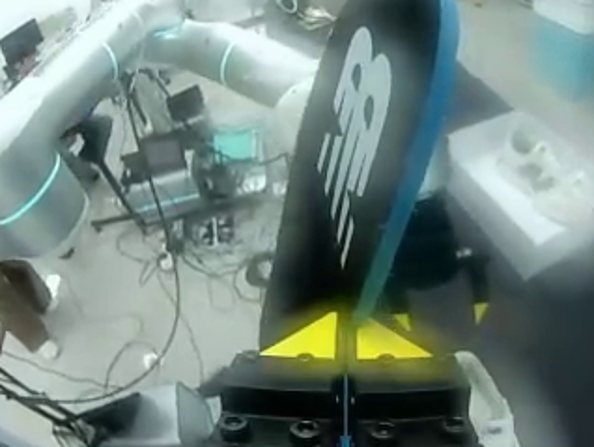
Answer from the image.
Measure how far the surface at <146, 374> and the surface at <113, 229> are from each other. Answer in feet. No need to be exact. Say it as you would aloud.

four feet

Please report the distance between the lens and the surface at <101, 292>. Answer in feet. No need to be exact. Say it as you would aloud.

seven feet

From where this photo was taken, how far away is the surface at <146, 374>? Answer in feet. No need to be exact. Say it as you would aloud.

five feet

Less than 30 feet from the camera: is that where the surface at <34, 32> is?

yes

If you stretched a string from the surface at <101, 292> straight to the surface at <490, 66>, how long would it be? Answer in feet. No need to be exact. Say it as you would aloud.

eleven feet

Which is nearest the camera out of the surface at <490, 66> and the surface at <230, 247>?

the surface at <230, 247>

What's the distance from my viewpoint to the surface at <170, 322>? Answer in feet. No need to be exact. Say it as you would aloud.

six feet

